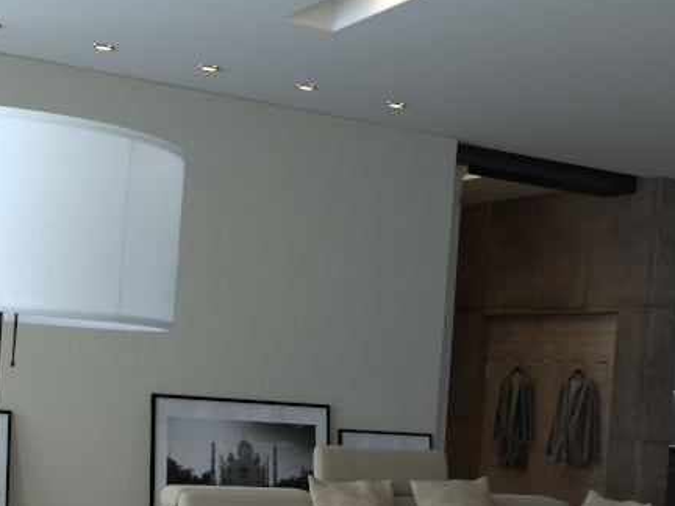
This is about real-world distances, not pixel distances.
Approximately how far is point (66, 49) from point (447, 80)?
2097mm

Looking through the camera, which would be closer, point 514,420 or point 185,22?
point 185,22

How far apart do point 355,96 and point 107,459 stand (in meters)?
2.62

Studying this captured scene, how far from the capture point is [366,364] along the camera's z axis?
908 centimetres

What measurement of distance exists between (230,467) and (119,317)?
5.96 metres

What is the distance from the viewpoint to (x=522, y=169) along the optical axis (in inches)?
395

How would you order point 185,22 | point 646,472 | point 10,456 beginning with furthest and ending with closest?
point 646,472 > point 10,456 > point 185,22

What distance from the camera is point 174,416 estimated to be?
8441mm

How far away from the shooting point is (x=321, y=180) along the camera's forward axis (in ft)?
29.5

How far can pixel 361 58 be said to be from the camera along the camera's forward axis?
24.5ft

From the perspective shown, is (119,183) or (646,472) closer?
(119,183)

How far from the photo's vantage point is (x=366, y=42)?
7.12 m

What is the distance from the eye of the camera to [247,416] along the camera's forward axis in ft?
28.4

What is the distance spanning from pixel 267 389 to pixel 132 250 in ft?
20.0

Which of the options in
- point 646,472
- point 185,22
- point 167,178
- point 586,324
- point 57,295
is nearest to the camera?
point 57,295

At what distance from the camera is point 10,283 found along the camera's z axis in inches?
102

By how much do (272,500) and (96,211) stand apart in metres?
4.58

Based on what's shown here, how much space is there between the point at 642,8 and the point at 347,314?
3.56 meters

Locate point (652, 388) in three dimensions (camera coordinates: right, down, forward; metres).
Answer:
(2.34, 1.00, 10.12)

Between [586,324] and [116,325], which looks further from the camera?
[586,324]

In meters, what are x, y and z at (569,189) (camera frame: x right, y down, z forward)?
(1.78, -0.49, 10.60)

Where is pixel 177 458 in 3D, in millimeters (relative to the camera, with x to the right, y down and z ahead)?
(-962, 1239, 8386)

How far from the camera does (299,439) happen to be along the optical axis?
8776mm
